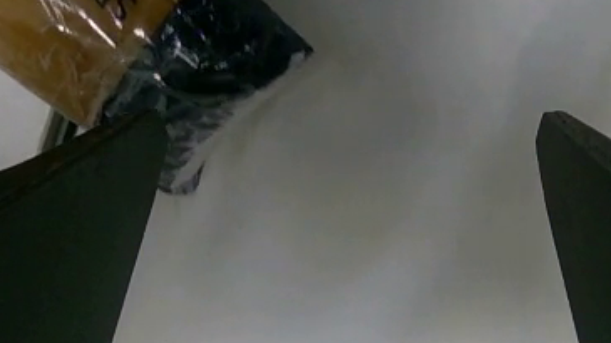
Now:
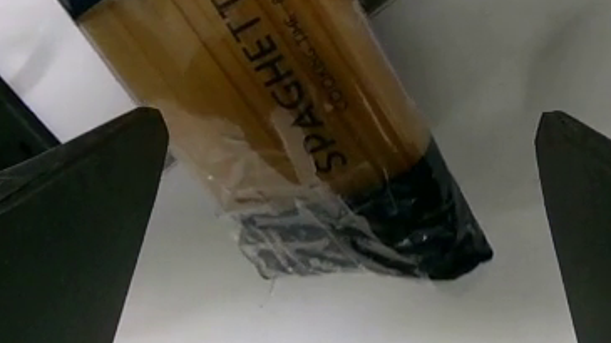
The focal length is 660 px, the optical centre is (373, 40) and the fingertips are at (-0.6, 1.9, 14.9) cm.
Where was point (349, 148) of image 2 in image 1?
out of view
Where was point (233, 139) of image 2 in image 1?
[44, 28]
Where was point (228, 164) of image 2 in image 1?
[57, 62]
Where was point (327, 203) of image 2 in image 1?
[142, 53]
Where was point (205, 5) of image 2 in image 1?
out of view
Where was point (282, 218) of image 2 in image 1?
[121, 93]
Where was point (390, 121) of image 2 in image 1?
out of view
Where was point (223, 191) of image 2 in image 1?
[71, 97]
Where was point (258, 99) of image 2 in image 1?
out of view
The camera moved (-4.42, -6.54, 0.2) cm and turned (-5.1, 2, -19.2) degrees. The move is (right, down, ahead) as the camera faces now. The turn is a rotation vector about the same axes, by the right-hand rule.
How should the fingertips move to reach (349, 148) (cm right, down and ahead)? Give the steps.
Match in image 1: out of view, so can't triangulate
Depth ≈ 14.0 cm
Right of the camera = (x - centre x) × depth / focal length = (349 - 373) × 14.0 / 660 = -0.5 cm
Down from the camera = (y - centre y) × depth / focal length = (148 - 40) × 14.0 / 660 = 2.3 cm
From the fingertips = (right, down, depth) - fingertips = (-0.5, 2.3, 14.0) - (-0.6, 1.9, 14.9) = (0.1, 0.4, -0.9) cm
Between the fingers? yes
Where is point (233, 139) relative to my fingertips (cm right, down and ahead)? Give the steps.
Match in image 1: (44, 28)
Lens distortion: small
With the camera's turn undone = (44, 28) rotated by (5.1, -2, 19.2) degrees = (44, -146)
Shift in y = -146 - 139 = -285 px
Pixels from centre = -146 - 40 = -186 px
Depth = (focal length × move down - pixels from centre × move ahead) / shift = (660 × (-6.54) - (-186) × 0.2) / (-285) = (-4316.4 - (-37.2)) / (-285) = -4279.2 / (-285) = 15.0 cm
Right of the camera = (x - centre x) × depth / focal length = (233 - 373) × 15.0 / 660 = -3.2 cm
Down from the camera = (y - centre y) × depth / focal length = (139 - 40) × 15.0 / 660 = 2.2 cm
From the fingertips = (right, down, depth) - fingertips = (-3.2, 2.2, 15.0) - (-0.6, 1.9, 14.9) = (-2.6, 0.3, 0.1) cm
Between the fingers? maybe
